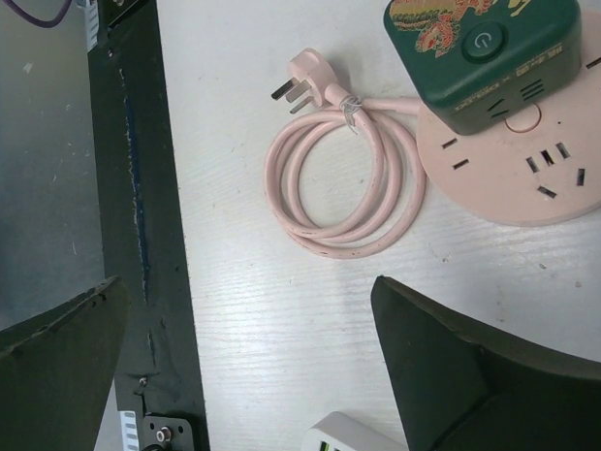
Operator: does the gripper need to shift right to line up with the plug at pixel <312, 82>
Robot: yes
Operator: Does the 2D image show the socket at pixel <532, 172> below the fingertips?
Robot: no
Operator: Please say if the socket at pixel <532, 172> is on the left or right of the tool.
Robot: right
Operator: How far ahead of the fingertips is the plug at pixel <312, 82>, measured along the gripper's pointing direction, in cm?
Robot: 16.3cm
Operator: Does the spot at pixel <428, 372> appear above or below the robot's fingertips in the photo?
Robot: below
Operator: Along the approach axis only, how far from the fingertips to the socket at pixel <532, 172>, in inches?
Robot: 2.5in
